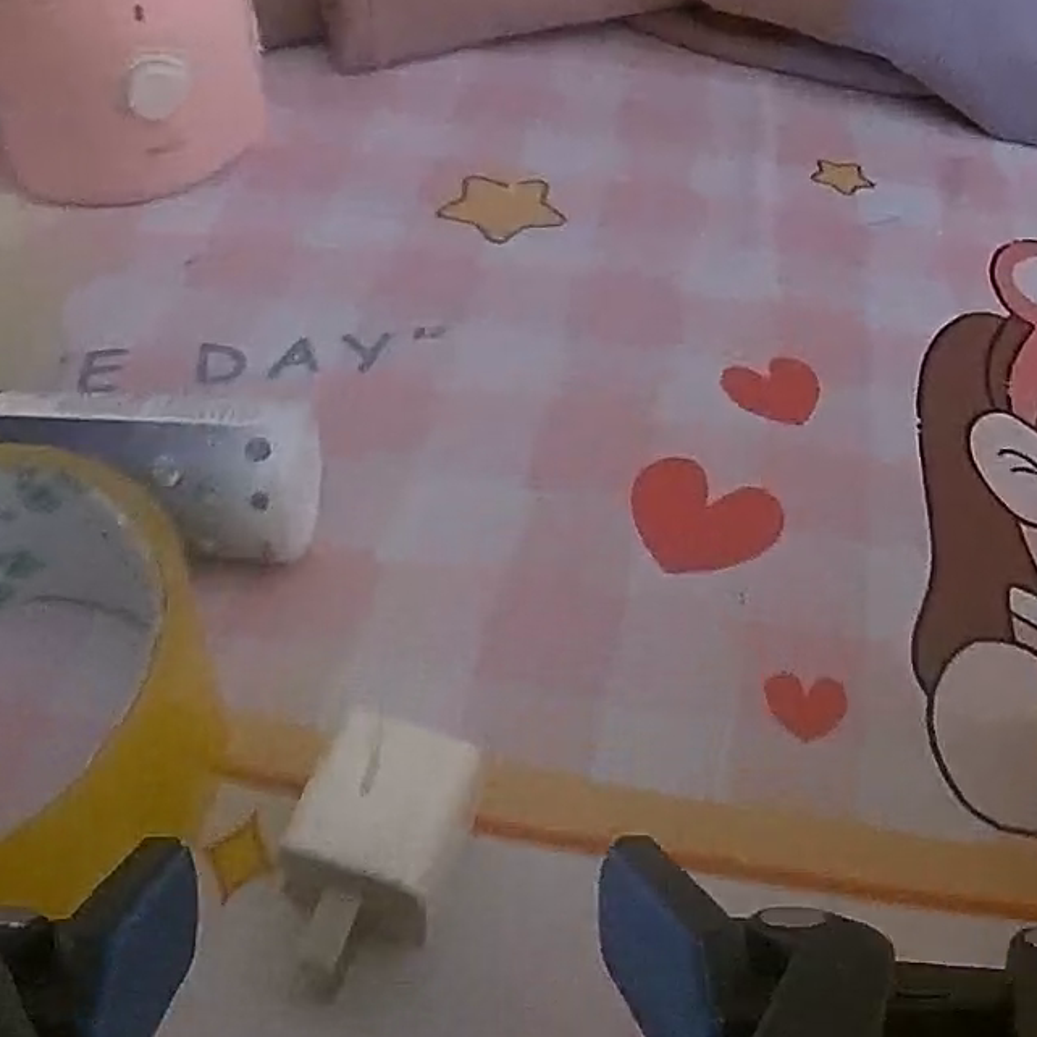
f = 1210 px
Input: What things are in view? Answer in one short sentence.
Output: A yellow tape roll, a white plug adapter, a white and grey cylindrical object and a pink object with a white button sit on a cartoon-printed mat.
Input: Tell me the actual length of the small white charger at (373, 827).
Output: 4.8 cm
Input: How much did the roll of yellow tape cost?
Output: Can't tell from the photo
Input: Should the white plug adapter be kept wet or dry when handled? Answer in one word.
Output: Dry
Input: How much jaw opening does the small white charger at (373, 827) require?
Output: 2.6 cm
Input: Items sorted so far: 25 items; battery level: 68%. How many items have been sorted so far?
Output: 25 items
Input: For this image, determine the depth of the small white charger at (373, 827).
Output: 18.8 cm
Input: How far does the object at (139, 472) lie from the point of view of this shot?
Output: 23.9 cm
